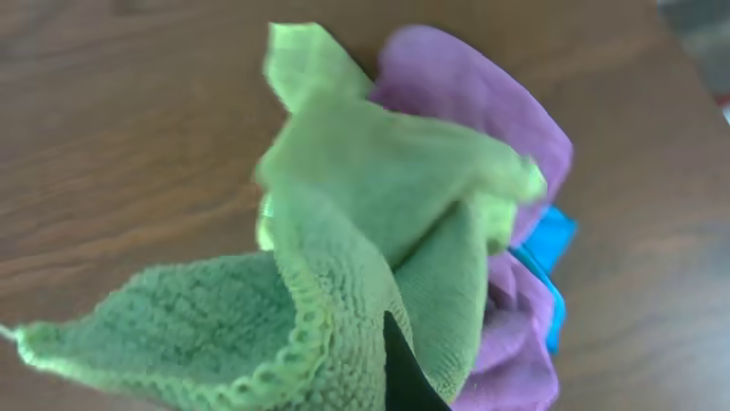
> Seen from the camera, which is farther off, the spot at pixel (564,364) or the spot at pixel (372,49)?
spot at pixel (372,49)
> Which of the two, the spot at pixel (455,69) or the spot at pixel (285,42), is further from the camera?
spot at pixel (285,42)
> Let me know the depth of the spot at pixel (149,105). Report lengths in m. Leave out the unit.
0.369
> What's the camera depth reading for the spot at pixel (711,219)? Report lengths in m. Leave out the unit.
0.358
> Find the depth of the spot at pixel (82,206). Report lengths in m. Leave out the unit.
0.349
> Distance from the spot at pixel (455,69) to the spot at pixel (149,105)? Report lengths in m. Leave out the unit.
0.297
